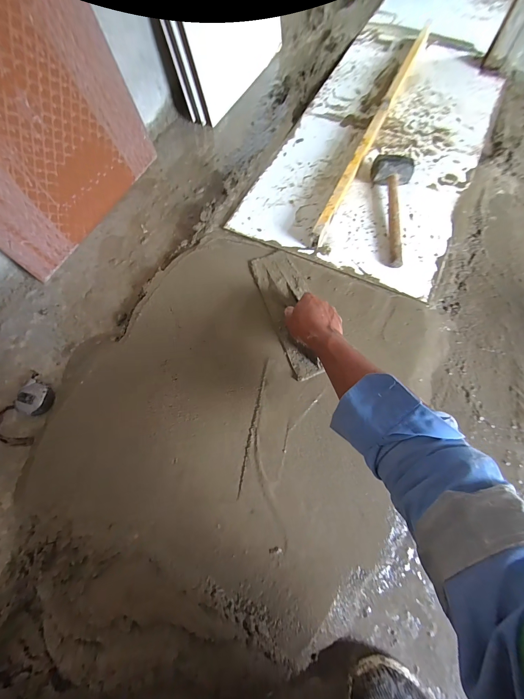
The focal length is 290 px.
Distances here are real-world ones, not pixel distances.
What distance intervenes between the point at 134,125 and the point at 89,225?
0.28 metres

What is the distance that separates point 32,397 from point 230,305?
0.42m

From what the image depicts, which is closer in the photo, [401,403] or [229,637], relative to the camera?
[401,403]

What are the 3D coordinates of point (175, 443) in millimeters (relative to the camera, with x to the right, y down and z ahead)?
(-154, 168, 523)

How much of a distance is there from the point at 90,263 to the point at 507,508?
0.86m

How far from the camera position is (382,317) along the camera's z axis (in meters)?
0.60

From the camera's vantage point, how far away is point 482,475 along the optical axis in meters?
0.24

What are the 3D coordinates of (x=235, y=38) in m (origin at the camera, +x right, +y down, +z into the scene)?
(-0.089, -1.066, 1.002)

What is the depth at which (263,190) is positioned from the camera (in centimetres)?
73.7

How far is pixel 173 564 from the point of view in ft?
1.43

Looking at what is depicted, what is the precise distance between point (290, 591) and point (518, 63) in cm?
142.0

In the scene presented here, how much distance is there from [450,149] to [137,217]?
2.780ft

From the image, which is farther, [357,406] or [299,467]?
[299,467]

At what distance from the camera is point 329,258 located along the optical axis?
2.161 feet

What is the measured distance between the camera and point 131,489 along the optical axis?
1.599 feet

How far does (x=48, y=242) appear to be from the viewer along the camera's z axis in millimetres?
672

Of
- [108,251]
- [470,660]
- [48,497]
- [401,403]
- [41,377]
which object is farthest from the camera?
[108,251]

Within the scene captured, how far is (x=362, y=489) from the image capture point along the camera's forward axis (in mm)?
483

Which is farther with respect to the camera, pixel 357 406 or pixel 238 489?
pixel 238 489

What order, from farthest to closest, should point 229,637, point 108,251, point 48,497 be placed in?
1. point 108,251
2. point 48,497
3. point 229,637

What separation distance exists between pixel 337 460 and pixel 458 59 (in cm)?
126.7

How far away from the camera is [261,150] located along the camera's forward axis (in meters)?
0.80

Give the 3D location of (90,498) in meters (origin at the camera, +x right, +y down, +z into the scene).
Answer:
(-0.283, 0.246, 0.482)
